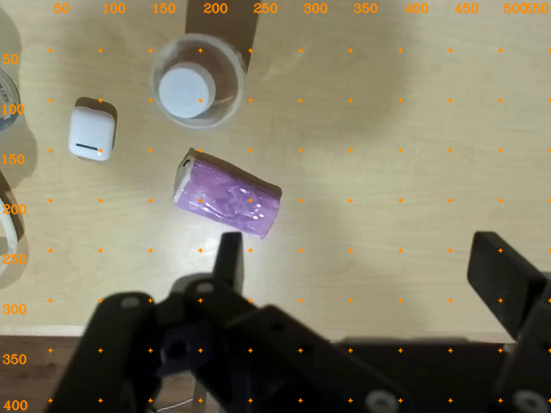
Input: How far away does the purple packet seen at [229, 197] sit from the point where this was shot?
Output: roughly 47 cm
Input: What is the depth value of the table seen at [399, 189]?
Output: roughly 50 cm
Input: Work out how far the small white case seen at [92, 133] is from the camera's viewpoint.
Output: roughly 44 cm
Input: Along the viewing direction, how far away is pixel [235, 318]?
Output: roughly 10 cm
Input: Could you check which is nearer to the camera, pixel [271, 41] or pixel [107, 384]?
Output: pixel [107, 384]
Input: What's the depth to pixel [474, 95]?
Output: roughly 46 cm
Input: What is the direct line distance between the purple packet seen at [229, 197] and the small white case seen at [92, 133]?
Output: roughly 16 cm
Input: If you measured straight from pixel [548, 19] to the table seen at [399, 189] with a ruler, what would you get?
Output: roughly 23 cm
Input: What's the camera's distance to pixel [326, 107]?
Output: roughly 46 cm
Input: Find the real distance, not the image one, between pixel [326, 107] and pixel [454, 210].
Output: roughly 21 cm
